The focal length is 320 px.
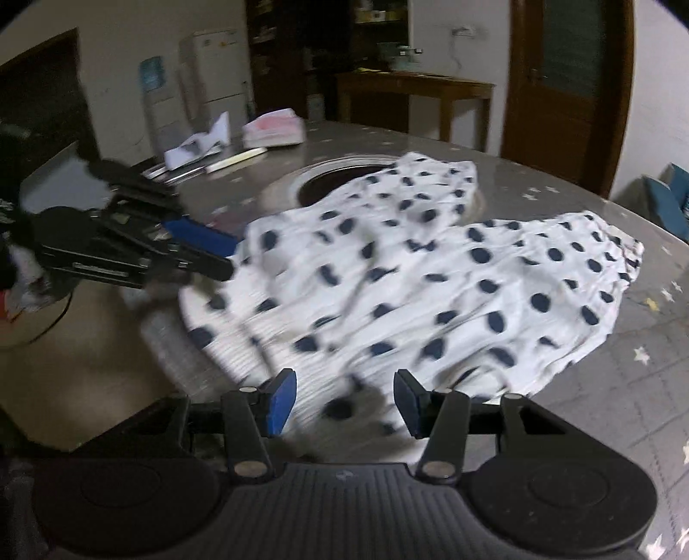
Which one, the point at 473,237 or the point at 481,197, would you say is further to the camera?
the point at 481,197

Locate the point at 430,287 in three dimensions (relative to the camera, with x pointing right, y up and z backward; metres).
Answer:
(0.073, 0.009, -0.263)

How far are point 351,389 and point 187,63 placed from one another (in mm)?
3821

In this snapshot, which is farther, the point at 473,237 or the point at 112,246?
the point at 473,237

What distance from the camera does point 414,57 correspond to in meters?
1.682

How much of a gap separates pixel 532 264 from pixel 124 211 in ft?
1.207

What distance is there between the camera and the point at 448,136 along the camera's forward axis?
4.921 feet

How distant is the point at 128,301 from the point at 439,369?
12.21 inches

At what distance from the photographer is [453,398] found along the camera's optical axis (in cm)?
9.0

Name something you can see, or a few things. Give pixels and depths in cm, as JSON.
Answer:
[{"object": "garment", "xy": [430, 275], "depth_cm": 27.4}]

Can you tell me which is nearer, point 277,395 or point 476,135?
point 277,395

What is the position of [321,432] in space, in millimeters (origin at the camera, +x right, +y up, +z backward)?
(-14, -78, -173)

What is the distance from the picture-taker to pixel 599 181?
1656 millimetres

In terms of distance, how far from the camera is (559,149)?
178.3 cm

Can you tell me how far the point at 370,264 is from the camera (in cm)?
28.7

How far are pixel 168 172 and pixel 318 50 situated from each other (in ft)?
12.715

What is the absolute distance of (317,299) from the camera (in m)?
0.256

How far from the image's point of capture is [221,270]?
219 mm
